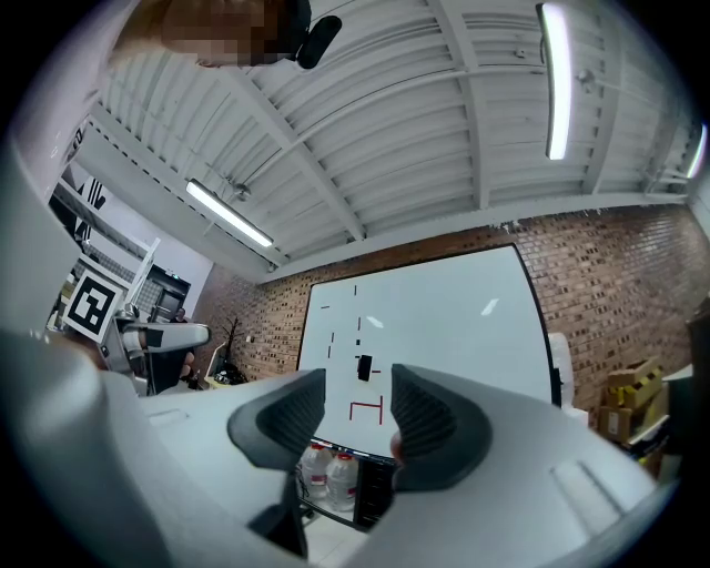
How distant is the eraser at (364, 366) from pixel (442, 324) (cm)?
38 cm

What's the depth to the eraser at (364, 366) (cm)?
69 cm

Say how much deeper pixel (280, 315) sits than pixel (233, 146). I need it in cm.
108 cm

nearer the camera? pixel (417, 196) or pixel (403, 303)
Pixel (403, 303)

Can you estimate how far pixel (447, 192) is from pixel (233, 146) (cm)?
237 cm

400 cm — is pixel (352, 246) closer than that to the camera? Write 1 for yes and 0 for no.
1

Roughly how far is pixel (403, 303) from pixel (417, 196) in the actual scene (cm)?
153 cm

